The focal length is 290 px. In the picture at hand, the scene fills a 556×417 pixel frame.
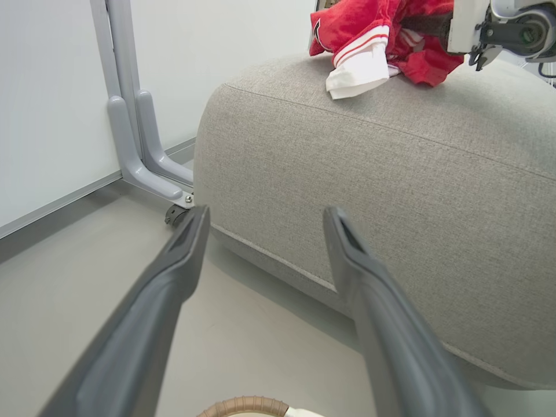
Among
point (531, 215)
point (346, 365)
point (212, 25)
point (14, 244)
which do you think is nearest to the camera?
point (531, 215)

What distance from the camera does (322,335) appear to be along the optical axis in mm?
458

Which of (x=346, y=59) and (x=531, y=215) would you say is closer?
(x=531, y=215)

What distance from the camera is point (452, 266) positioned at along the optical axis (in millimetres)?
296

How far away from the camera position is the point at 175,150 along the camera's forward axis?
753 mm

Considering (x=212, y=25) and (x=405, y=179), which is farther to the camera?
(x=212, y=25)

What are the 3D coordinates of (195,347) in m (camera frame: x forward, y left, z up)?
(0.409, 0.119, -0.202)

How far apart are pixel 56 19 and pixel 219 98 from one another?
298 mm

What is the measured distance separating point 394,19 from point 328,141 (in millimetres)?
162

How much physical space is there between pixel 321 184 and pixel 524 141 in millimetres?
195

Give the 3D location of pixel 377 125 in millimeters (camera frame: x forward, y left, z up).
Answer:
(301, -105, 87)

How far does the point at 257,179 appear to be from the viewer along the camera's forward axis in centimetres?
36.5

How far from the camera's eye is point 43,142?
0.441 m

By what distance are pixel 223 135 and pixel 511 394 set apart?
0.562 metres

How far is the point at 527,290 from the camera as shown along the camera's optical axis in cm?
27.5

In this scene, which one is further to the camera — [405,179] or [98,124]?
[98,124]

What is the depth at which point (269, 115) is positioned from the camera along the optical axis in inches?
13.36

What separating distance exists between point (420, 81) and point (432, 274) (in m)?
0.216

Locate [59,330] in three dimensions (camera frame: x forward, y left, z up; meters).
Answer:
(0.390, 0.320, -0.181)

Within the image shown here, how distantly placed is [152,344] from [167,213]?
1.842 ft

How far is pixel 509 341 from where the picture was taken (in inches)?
12.04

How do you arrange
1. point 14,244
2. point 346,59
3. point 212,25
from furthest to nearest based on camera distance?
1. point 212,25
2. point 14,244
3. point 346,59

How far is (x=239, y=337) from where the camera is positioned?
433 mm
